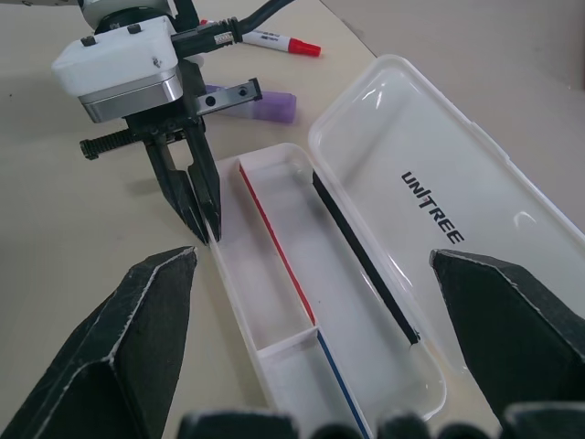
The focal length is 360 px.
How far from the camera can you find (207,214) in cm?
22.0

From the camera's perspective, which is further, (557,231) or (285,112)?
(285,112)

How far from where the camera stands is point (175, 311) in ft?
0.269

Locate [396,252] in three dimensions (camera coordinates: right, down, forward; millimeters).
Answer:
(64, 19, 218)

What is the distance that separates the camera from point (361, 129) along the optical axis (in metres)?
0.244

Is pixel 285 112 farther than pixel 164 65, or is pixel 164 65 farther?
pixel 285 112

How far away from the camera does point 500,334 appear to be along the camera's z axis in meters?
0.075

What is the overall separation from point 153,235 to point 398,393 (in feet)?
0.566

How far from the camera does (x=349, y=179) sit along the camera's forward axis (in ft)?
0.806

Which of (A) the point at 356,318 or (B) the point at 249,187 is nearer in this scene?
(A) the point at 356,318

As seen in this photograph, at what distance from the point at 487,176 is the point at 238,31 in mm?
148

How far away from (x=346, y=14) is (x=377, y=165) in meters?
0.268

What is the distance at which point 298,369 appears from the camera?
19.3 cm

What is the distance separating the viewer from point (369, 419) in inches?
7.10

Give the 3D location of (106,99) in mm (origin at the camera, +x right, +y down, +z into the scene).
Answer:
(-73, -49, 142)

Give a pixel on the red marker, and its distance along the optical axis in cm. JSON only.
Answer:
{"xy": [275, 40], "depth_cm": 35.5}

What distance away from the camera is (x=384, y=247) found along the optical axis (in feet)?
0.733

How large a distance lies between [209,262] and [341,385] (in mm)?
105
